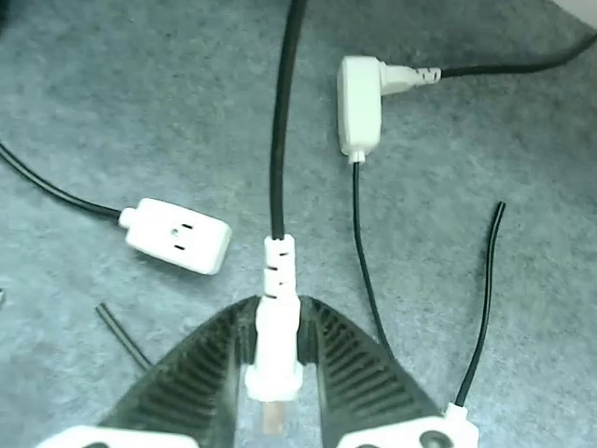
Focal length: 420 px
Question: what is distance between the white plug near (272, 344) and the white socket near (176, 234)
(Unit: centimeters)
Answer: 13.2 cm

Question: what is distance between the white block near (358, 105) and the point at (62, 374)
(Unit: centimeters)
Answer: 22.3 cm

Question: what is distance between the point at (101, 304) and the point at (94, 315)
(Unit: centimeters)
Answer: 0.7 cm

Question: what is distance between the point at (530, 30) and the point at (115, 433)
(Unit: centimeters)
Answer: 32.4 cm

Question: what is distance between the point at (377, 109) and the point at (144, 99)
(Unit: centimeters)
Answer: 13.5 cm

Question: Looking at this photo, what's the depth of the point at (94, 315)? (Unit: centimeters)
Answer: 23.9 cm

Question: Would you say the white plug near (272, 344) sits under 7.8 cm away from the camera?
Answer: no

